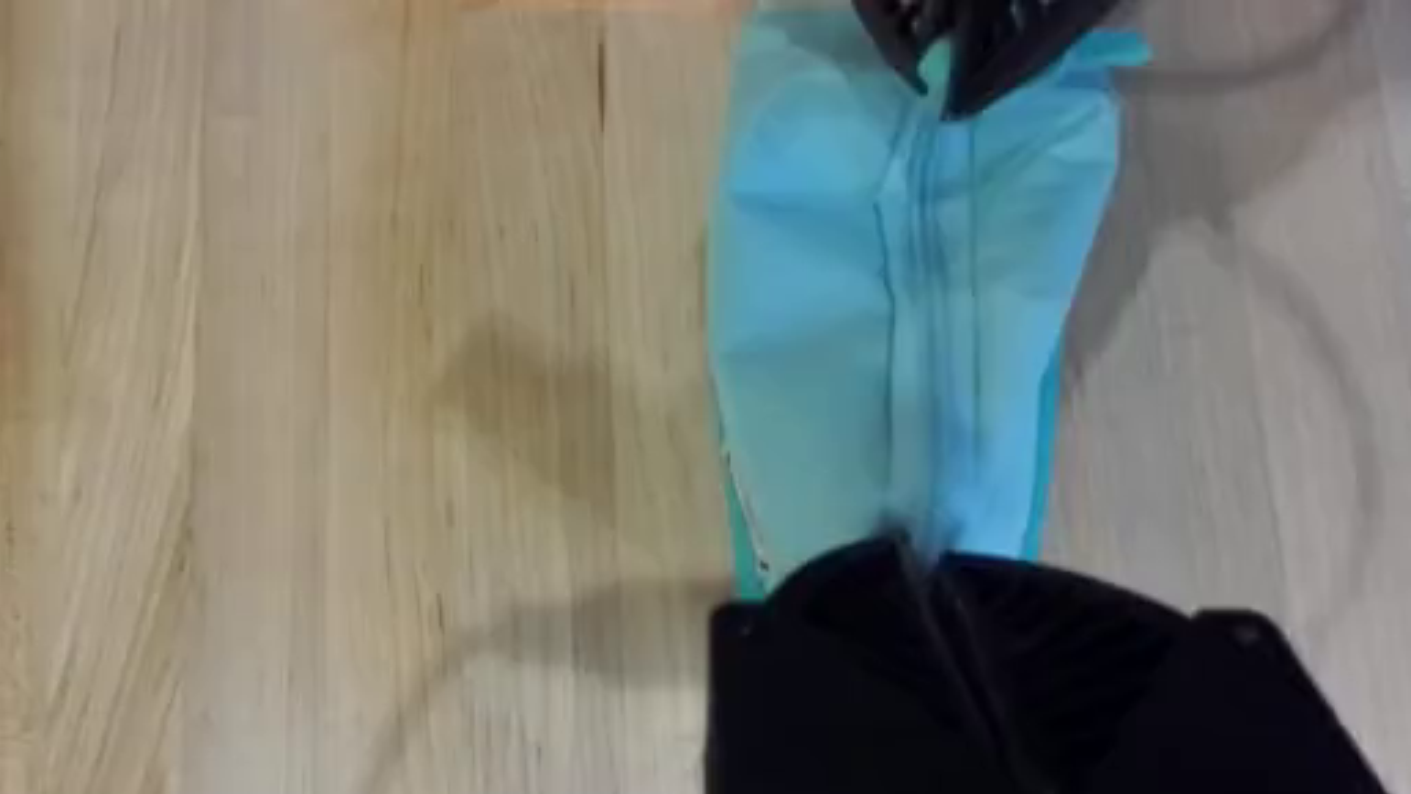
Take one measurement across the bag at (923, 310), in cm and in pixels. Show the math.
Actual span ≈ 7.9 cm
Endpoints: (708, 281), (1064, 330)
Span in pixels = √((1064 - 708)² + (330 - 281)²) = 359 px
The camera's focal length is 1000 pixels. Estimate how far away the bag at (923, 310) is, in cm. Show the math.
Distance from the camera = focal length × actual span / span in pixels = 1000 × 7.9 / 359 = 22.0 cm
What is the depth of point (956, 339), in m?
0.21
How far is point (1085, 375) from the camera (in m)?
0.28
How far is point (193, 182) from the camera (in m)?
0.34
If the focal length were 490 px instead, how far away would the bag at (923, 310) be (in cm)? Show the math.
Distance from the camera = focal length × actual span / span in pixels = 490 × 7.9 / 359 = 10.8 cm
